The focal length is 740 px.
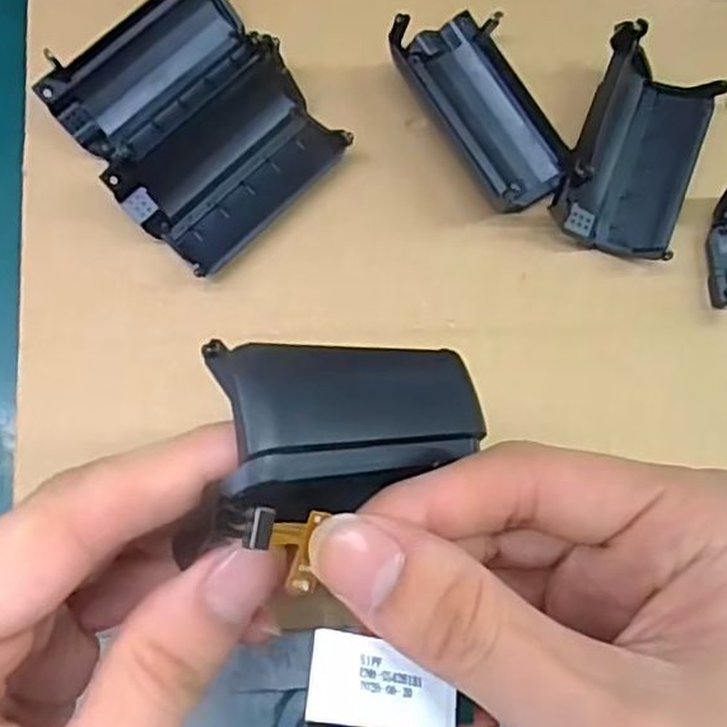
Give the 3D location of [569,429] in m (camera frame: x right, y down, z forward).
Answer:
(0.071, 0.023, 0.255)

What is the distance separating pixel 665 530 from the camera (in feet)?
0.474

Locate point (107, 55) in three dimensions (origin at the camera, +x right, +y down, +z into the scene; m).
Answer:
(-0.087, -0.105, 0.250)

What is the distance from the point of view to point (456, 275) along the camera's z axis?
10.22 inches

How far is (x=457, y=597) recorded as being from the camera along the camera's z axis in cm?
13.2

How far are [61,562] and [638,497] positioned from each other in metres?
0.109

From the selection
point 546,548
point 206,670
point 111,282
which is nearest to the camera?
point 206,670

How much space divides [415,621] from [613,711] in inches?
1.39

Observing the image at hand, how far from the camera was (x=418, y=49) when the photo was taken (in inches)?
10.43

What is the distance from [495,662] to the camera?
12.7 cm

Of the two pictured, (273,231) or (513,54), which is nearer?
(273,231)

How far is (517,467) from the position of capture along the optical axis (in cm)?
15.3

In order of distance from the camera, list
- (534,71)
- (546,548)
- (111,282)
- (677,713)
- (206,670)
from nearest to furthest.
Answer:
(677,713), (206,670), (546,548), (111,282), (534,71)

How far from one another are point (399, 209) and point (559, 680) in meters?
0.174

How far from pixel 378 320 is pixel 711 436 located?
0.122 m

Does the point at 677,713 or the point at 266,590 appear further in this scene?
the point at 266,590

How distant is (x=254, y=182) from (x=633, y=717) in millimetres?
199

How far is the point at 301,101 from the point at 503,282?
0.096 m

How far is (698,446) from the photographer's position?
255 mm

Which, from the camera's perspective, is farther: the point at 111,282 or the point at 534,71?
the point at 534,71

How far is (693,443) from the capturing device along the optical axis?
0.256 m

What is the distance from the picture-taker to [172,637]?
13.8cm

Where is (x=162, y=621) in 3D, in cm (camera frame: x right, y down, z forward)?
(-3.8, 4.9, 13.8)
